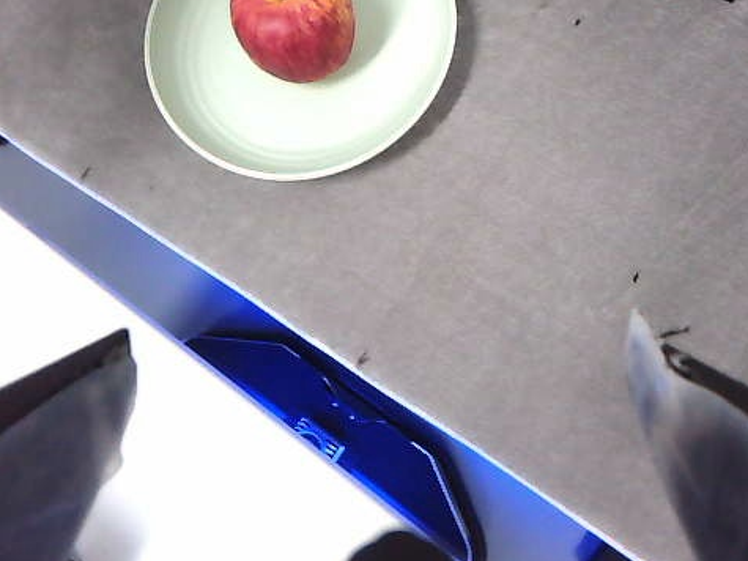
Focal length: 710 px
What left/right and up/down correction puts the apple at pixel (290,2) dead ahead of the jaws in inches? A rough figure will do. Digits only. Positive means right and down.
-2, -1
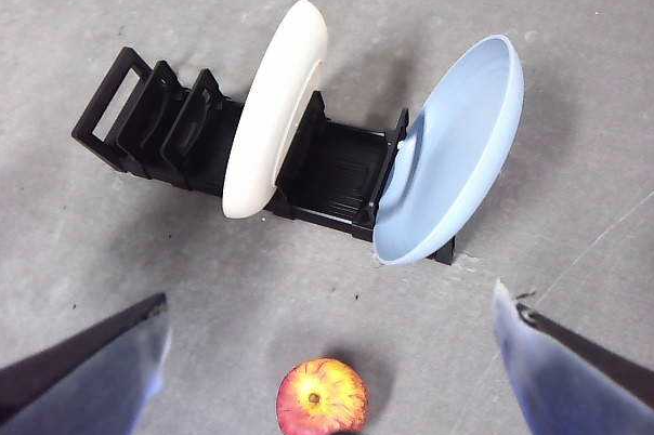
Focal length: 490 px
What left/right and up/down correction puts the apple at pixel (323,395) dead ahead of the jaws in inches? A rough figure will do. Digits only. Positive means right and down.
0, 8
